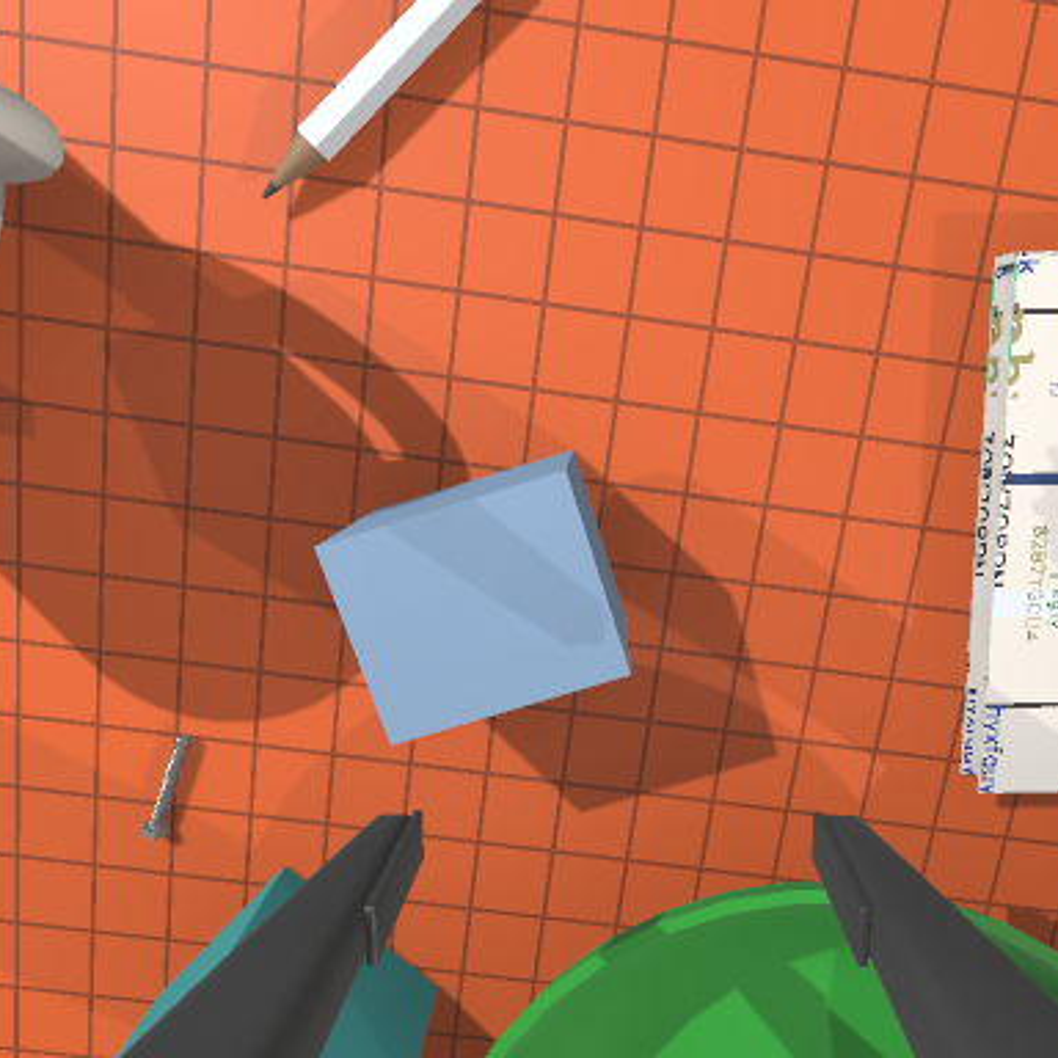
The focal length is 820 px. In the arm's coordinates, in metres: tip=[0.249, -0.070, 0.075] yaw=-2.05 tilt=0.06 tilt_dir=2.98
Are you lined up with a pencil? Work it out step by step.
Pencil: pixel (367, 86)
Going straight down, the gripper lands at: (613, 681)
Offset right in the picture ≈ -0.048 m
Offset up in the picture ≈ 0.124 m
Picture right, in the arm's axes = (cos(yaw), sin(yaw)) = (cos(-2.05), sin(-2.05)) = (-0.461, -0.887)
Picture up, in the arm's axes = (-sin(yaw), cos(yaw)) = (0.887, -0.461)
Move = offset right × picture right + offset up × picture up = -0.048 × (-0.461, -0.887) + 0.124 × (0.887, -0.461) = (0.132, -0.015) m
New position = tip + move = (0.249, -0.070) + (0.132, -0.015) = (0.381, -0.085) m
Distance to move = √(0.132² + (-0.015)²) = 0.133 m
Lined up (within 0.02 m)? 0.133 ≥ 0.02, so no
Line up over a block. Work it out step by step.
Block: pixel (480, 599)
Going straight down, the gripper lands at: (613, 681)
Offset right in the picture ≈ -0.024 m
Offset up in the picture ≈ 0.031 m
Picture right, in the arm's axes = (cos(yaw), sin(yaw)) = (cos(-2.05), sin(-2.05)) = (-0.461, -0.887)
Picture up, in the arm's axes = (-sin(yaw), cos(yaw)) = (0.887, -0.461)
Move = offset right × picture right + offset up × picture up = -0.024 × (-0.461, -0.887) + 0.031 × (0.887, -0.461) = (0.039, 0.007) m
New position = tip + move = (0.249, -0.070) + (0.039, 0.007) = (0.288, -0.063) m
Distance to move = √(0.039² + 0.007²) = 0.040 m
Lined up before the move (within 0.02 m)? 0.040 ≥ 0.02, so no
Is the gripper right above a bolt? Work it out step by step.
Bolt: pixel (166, 792)
Going straight down, the gripper lands at: (613, 681)
Offset right in the picture ≈ -0.103 m
Offset up in the picture ≈ -0.024 m
Picture right, in the arm's axes = (cos(yaw), sin(yaw)) = (cos(-2.05), sin(-2.05)) = (-0.461, -0.887)
Picture up, in the arm's axes = (-sin(yaw), cos(yaw)) = (0.887, -0.461)
Move = offset right × picture right + offset up × picture up = -0.103 × (-0.461, -0.887) + (-0.024) × (0.887, -0.461) = (0.026, 0.102) m
New position = tip + move = (0.249, -0.070) + (0.026, 0.102) = (0.275, 0.032) m
Distance to move = √(0.026² + 0.102²) = 0.105 m
Lined up (within 0.02 m)? 0.105 ≥ 0.02, so no
